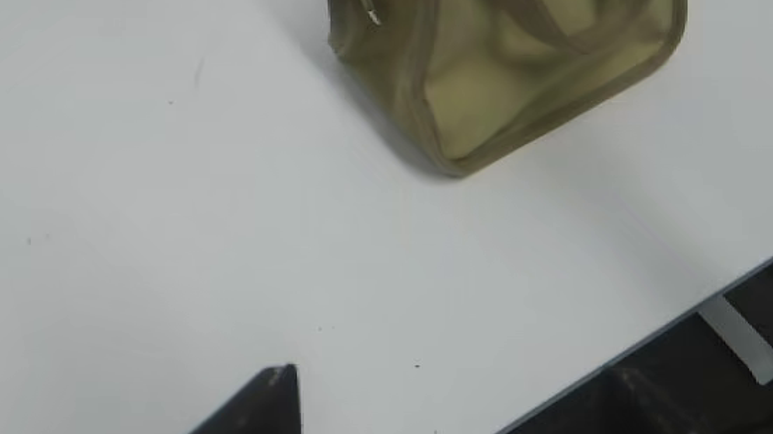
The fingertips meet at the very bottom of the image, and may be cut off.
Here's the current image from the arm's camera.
Tell me whether the jaws would still fall short of the bag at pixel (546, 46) once pushed 800 millimeters along their axis. Return a boolean.
Answer: False
what in-plane offset gets the end effector aligned with the bag in the wrist cam view
I need it in mm. A rough figure will do.
Answer: About 64 millimeters right and 28 millimeters up.
